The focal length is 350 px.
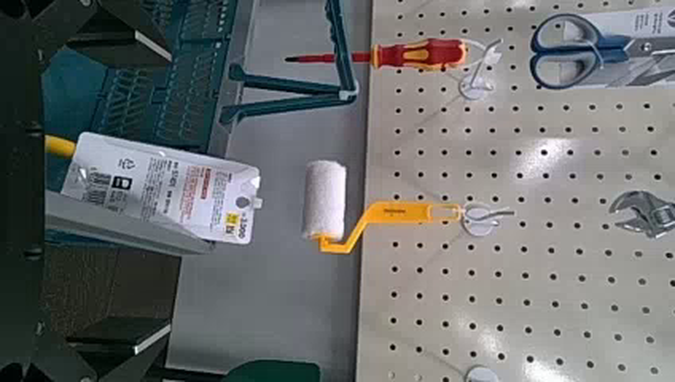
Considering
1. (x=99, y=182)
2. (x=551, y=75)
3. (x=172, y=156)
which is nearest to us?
(x=99, y=182)

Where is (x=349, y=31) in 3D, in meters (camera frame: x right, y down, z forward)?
(0.016, -0.250, 0.526)

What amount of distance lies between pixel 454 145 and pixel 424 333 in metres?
0.227

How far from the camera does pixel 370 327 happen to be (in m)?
0.396

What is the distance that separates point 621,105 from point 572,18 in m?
0.141

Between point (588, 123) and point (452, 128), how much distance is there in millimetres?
157

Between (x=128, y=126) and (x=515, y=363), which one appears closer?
(x=128, y=126)

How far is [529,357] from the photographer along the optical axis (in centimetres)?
36.6

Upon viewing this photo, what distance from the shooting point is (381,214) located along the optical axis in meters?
0.352

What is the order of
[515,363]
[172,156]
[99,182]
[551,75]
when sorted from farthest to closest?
[551,75], [515,363], [172,156], [99,182]

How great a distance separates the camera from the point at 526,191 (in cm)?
40.2

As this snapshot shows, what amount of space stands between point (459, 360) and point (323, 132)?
332mm

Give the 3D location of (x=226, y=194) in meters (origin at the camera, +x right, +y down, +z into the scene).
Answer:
(-0.093, 0.001, 0.287)

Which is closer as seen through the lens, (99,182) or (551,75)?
(99,182)

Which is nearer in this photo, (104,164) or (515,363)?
(104,164)

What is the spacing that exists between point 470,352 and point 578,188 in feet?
0.736

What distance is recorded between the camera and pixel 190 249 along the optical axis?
0.256 metres

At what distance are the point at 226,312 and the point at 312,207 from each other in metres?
0.223

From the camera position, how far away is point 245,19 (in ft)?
1.121

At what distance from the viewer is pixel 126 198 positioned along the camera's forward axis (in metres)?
0.255

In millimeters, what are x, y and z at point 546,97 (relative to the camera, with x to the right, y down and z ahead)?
(257, -119, 423)

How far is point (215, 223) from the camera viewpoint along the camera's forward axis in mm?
276

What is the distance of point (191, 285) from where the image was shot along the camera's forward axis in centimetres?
47.4
